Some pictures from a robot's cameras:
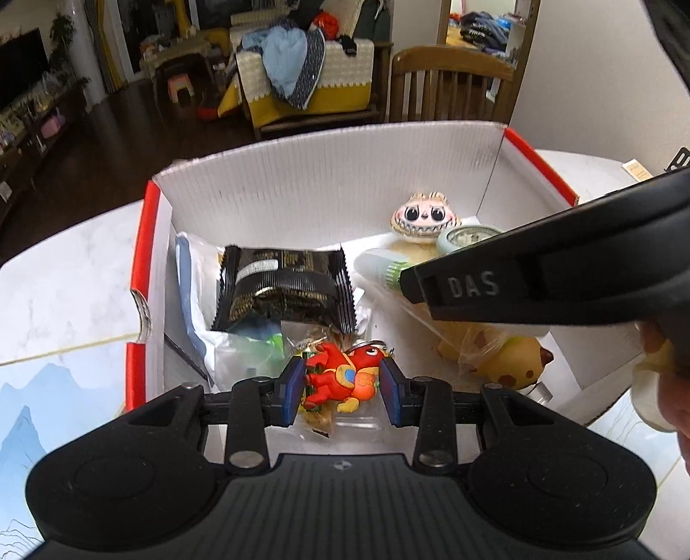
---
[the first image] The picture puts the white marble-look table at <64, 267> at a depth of 270 millimeters.
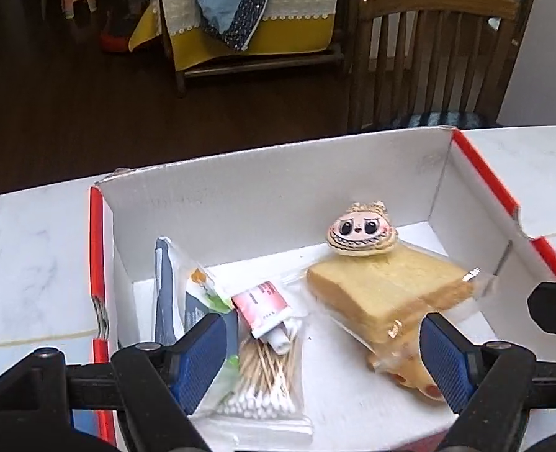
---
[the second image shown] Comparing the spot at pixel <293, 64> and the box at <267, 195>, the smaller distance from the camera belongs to the box at <267, 195>.
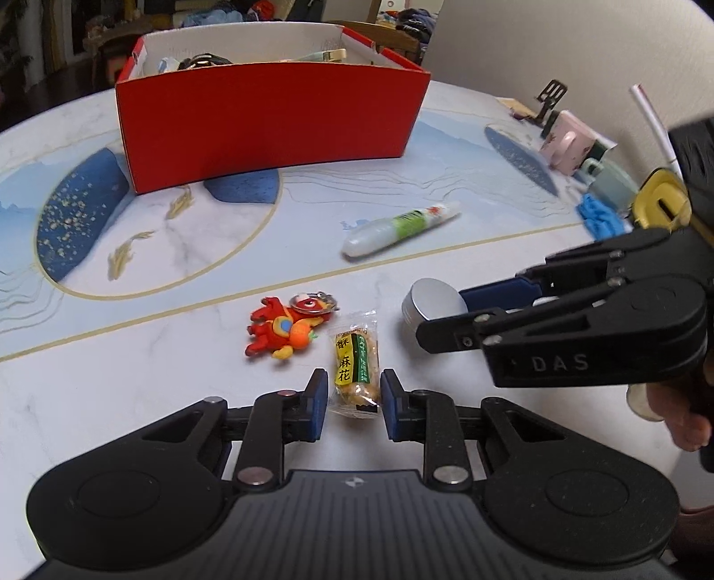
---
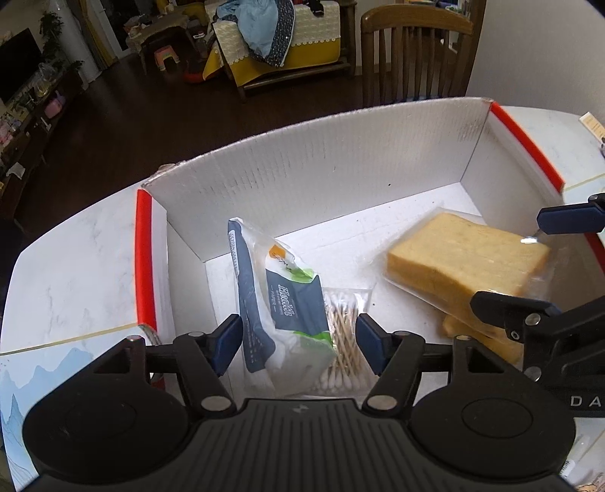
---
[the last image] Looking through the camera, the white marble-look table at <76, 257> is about 277 millimeters away.
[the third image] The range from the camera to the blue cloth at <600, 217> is 368 millimeters.
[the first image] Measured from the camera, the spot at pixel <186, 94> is 2335 millimeters away.
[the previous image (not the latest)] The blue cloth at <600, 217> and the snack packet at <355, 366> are 434 millimeters apart.
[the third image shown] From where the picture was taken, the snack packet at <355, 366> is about 155 millimeters away.
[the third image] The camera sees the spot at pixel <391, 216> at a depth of 283 millimeters.
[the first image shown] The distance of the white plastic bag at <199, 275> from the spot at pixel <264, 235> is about 81 millimeters.
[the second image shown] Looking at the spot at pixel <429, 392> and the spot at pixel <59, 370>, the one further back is the spot at pixel <429, 392>.
